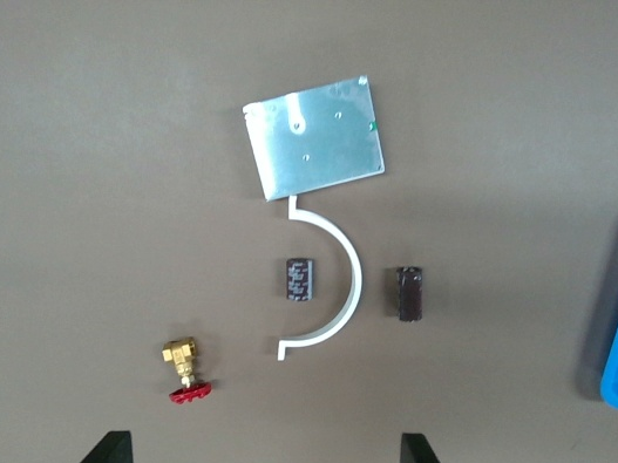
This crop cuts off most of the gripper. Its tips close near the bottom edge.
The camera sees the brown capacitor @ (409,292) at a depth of fifty-three centimetres.
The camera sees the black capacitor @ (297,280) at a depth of fifty-two centimetres.
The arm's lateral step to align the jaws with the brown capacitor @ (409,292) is fourteen centimetres to the right.
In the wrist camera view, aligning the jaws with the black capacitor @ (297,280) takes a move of one centimetre to the right and four centimetres up.
